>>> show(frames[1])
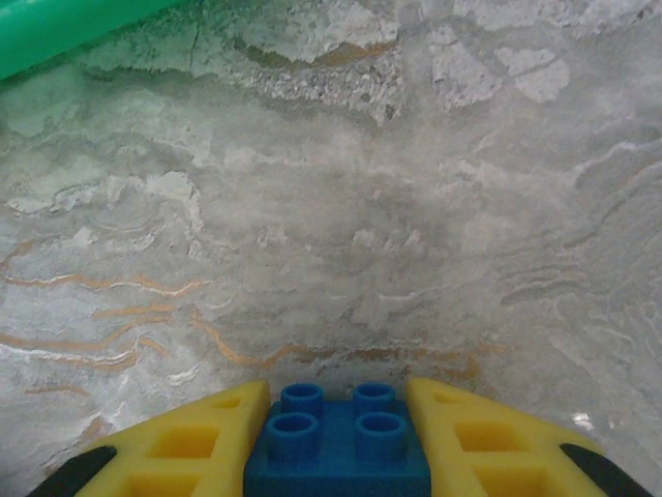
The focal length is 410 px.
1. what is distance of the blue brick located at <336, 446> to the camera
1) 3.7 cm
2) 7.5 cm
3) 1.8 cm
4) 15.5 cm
2
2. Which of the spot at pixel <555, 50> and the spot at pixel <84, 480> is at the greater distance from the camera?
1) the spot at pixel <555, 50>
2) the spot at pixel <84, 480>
1
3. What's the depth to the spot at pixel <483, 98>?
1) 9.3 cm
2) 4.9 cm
1
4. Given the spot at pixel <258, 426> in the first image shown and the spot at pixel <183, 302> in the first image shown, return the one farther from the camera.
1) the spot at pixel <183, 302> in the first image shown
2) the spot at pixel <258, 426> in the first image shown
1
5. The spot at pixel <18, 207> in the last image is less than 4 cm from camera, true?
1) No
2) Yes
1
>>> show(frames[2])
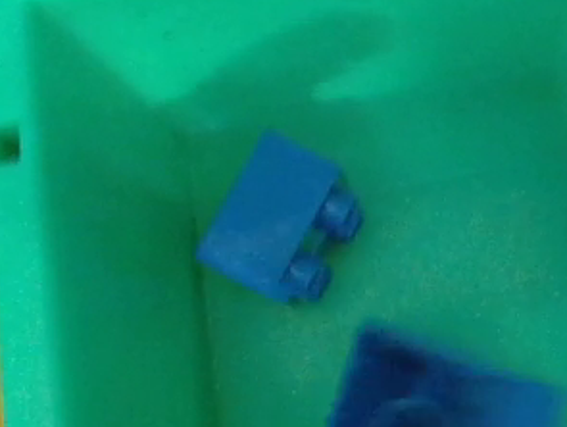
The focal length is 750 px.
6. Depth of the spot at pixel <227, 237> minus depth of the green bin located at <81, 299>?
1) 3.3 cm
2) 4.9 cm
1
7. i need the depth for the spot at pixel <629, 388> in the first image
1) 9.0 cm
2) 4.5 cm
1
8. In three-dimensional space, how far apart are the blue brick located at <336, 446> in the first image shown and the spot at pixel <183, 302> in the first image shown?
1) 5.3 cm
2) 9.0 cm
1
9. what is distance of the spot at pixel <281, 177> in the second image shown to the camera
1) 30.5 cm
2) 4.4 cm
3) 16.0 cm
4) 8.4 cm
3
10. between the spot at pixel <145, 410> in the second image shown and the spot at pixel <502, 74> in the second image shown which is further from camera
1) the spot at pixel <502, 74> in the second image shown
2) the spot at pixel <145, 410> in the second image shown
1
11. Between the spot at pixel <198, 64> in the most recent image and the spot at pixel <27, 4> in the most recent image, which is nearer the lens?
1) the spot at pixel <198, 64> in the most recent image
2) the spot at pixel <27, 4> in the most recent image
2
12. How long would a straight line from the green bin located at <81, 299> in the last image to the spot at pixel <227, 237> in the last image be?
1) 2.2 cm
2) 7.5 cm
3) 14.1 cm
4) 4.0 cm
4
